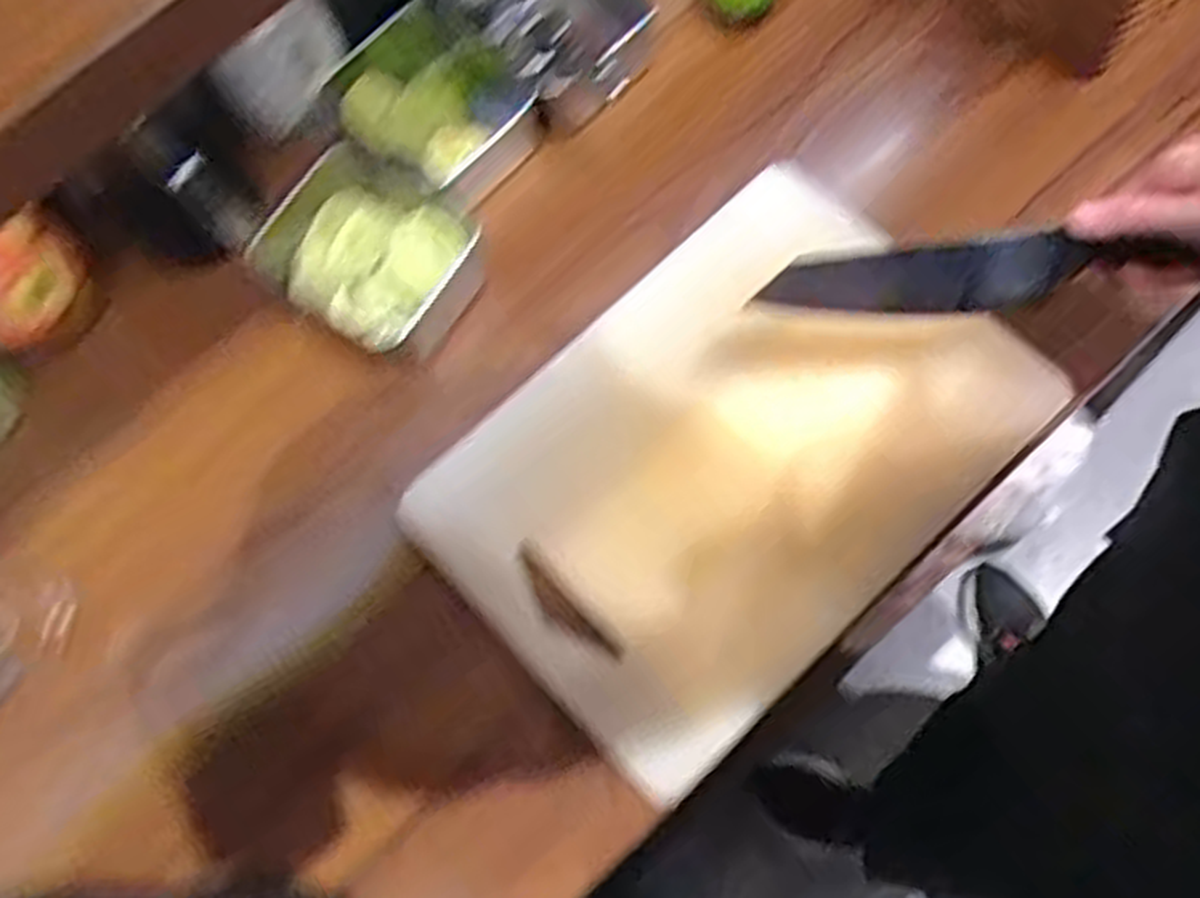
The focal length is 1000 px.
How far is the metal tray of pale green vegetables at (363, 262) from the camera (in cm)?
67.6
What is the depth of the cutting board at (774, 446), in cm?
62.0
